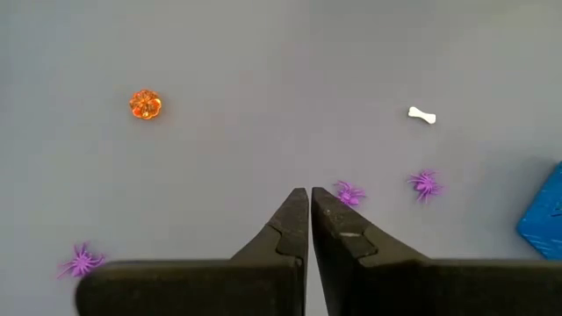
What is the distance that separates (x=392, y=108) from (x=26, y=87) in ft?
1.015

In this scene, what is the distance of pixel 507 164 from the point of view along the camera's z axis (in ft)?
0.860

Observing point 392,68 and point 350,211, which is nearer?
point 350,211

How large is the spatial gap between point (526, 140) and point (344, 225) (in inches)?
11.64

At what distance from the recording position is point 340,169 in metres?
0.242

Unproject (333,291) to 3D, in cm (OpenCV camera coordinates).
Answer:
(1.5, 3.7, 7.8)

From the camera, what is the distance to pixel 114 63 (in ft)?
0.788

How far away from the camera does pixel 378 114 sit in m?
0.258

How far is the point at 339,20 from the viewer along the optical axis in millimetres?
276

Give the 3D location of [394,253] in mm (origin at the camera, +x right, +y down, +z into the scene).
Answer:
(24, 20, 60)

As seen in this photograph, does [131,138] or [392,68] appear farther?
[392,68]

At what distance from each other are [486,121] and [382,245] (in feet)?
0.902

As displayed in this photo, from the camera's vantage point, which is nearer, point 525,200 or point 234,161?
point 234,161

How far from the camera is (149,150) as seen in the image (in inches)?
8.95

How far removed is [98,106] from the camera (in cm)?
23.0

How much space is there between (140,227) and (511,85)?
0.365 metres

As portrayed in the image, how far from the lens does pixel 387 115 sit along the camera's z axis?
259mm
